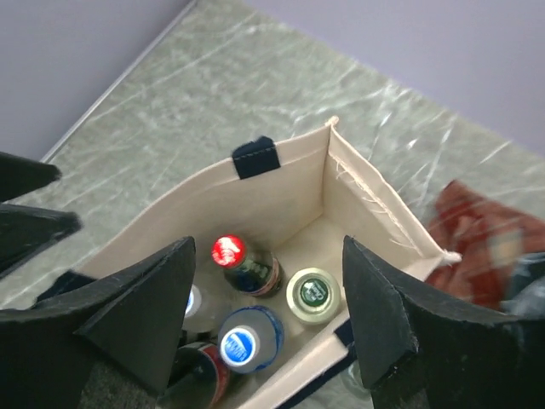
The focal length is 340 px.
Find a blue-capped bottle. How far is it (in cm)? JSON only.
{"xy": [250, 336], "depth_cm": 28.1}
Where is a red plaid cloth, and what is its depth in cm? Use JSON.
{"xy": [490, 233], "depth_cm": 45.1}
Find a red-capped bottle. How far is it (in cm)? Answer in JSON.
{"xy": [254, 273], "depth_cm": 32.3}
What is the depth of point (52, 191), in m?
0.57
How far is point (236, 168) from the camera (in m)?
0.28
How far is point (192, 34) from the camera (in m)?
0.65
